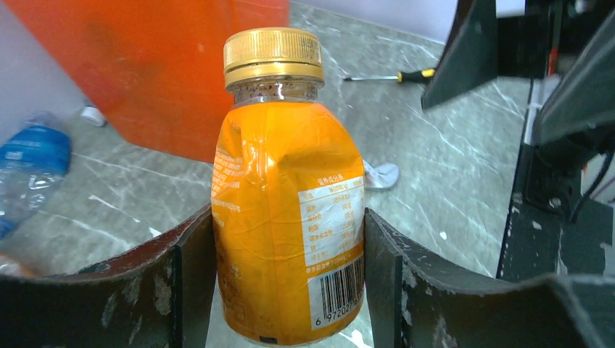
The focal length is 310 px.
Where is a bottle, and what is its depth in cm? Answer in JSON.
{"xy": [286, 203], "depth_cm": 10.7}
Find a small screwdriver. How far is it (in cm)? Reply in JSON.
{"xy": [412, 77], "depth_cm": 57.1}
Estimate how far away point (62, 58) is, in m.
0.363
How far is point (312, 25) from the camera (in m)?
0.690
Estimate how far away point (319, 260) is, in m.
0.111
